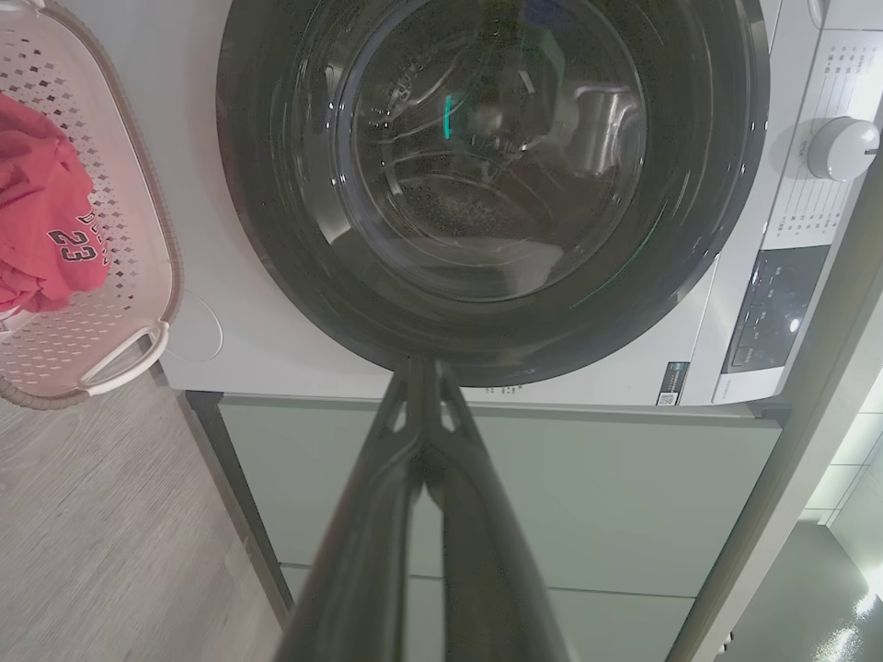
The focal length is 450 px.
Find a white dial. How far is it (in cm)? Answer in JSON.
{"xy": [843, 148], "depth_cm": 40.1}
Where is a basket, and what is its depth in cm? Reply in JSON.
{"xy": [34, 53], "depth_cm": 36.8}
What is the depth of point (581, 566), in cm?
79.7
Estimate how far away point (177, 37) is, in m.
0.421
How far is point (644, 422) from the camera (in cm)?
61.3
